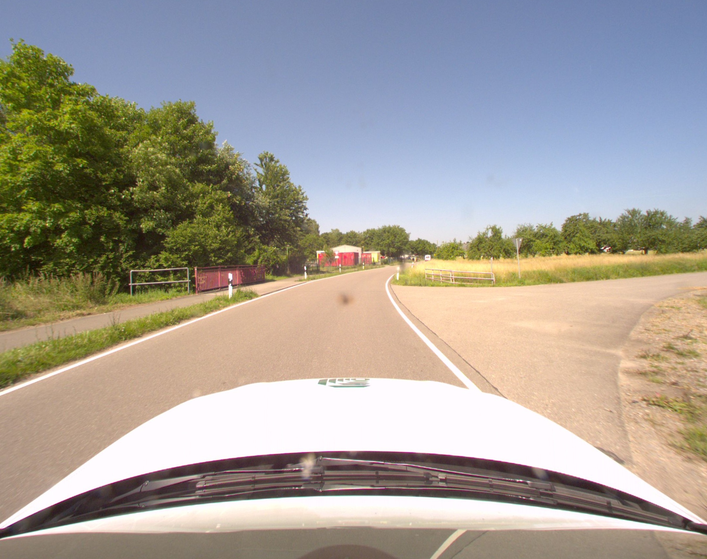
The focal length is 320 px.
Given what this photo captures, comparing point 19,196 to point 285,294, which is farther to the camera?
point 19,196

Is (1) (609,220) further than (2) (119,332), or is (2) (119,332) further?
(1) (609,220)

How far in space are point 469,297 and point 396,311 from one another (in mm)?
4745

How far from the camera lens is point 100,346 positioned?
5.47 metres

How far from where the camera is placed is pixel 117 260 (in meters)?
15.4

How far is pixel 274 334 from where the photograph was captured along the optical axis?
21.7 feet

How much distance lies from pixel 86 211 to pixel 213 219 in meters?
5.90

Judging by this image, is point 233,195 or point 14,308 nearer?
point 14,308

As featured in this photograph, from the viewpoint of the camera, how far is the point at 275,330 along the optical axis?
6.87 meters

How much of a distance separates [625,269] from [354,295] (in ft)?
112

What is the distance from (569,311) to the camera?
8.89m

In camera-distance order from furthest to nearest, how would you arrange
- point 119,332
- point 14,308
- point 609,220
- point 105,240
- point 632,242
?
point 609,220
point 632,242
point 105,240
point 14,308
point 119,332

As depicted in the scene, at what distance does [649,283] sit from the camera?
17.0 metres

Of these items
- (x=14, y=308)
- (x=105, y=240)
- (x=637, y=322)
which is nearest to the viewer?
(x=637, y=322)

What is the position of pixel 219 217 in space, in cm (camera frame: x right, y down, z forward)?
(-828, -378, 1889)

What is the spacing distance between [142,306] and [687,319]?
49.6 feet

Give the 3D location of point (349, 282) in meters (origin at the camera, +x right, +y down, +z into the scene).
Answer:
(-0.35, 0.18, 21.91)

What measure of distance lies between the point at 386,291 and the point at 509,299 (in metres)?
5.39

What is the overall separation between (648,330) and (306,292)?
1165 centimetres

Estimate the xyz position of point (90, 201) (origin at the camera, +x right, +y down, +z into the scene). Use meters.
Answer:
(-13.38, -3.89, 15.29)

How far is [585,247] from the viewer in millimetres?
58948

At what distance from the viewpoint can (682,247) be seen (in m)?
54.8

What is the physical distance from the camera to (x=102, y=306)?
1022 centimetres
